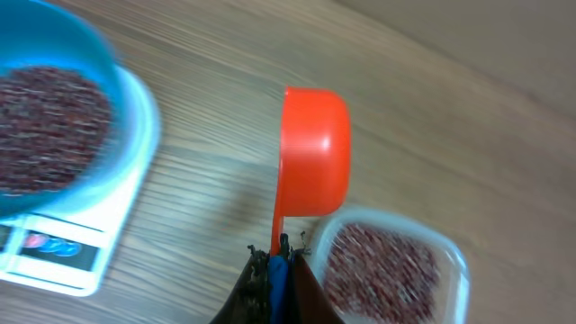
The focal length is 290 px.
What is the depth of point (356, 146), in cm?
36.8
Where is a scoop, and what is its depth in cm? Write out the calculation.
Pixel: (315, 129)
Opposite edges: (279, 170), (348, 176)
Span in pixels = √((348 - 279)² + (176 - 170)²) = 69 px
True span ≈ 3.0 cm
Depth = focal length × true span / span in pixels = 290 × 3.0 / 69 = 12.6 cm
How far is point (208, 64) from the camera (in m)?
0.35
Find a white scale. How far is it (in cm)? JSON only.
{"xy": [58, 239], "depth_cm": 26.6}
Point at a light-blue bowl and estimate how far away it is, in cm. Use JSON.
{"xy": [47, 37], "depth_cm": 24.9}
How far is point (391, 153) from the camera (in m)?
0.38
